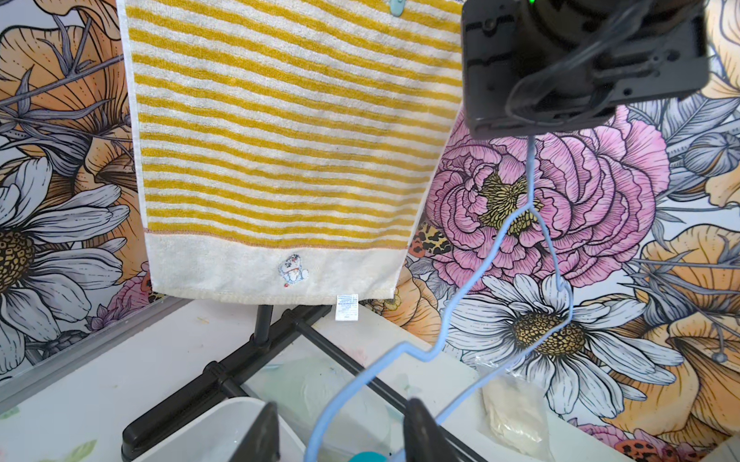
Estimate how far from the lens the surface at [352, 222] is. Report lengths in centimetres. -> 40.0 cm
Along the viewing direction, how far away is the surface at [83, 31]? Report lengths in centimetres. -> 31.4 cm
As seen in the photo, which lies farther from the camera: the surface at [38, 108] or the surface at [416, 295]? -> The surface at [416, 295]
The surface at [395, 412] is it farther from camera than the surface at [273, 412]? -> Yep
How long would a straight line from the surface at [416, 295] to the surface at [352, 222] be? Report lengths in centimetres. -> 29.6 cm
